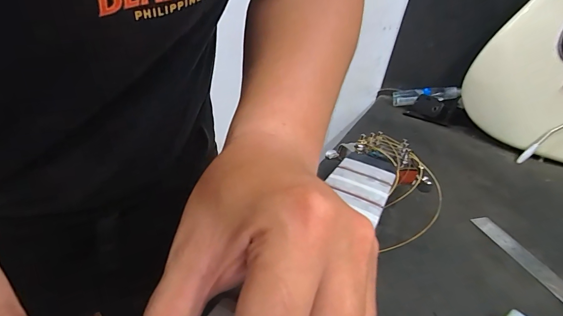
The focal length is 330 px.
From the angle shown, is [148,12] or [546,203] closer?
[148,12]

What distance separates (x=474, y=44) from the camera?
1.895 feet

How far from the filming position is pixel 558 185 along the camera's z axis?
0.495 metres

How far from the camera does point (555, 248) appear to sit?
379 millimetres

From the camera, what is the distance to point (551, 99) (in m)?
0.548

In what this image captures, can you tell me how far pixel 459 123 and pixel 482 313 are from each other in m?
0.427

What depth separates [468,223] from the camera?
0.401 metres

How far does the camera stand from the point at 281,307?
0.302ft

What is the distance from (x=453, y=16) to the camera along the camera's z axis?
1.991 feet

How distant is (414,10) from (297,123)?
0.604m

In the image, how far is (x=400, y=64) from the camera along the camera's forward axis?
710mm

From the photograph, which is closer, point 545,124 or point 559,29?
point 559,29

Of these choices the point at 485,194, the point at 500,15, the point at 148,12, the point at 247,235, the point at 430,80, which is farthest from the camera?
the point at 430,80

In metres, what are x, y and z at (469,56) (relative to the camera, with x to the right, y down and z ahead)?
(0.319, -0.173, 0.588)

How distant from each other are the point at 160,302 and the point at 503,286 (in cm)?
34.0

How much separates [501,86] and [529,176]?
0.532 ft

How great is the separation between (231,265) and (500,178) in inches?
19.80

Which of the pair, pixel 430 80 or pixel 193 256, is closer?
pixel 193 256

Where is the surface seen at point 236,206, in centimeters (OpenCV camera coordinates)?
(-1.7, 1.8, 11.8)

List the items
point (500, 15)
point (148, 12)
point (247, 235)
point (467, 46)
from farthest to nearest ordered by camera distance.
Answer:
1. point (467, 46)
2. point (500, 15)
3. point (148, 12)
4. point (247, 235)

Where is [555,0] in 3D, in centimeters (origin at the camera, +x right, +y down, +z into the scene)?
(38.7, -22.3, 49.8)

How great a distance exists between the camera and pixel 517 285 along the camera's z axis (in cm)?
32.6

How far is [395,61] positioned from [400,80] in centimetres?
4.1
